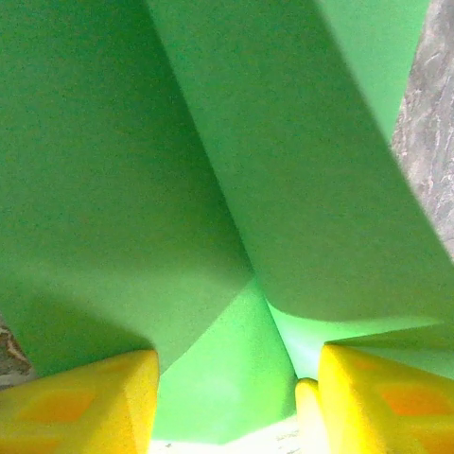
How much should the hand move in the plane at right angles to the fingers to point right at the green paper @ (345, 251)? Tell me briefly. Slide 22 mm to the right and 35 mm up.
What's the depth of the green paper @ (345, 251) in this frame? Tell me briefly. Looks like 76 mm.
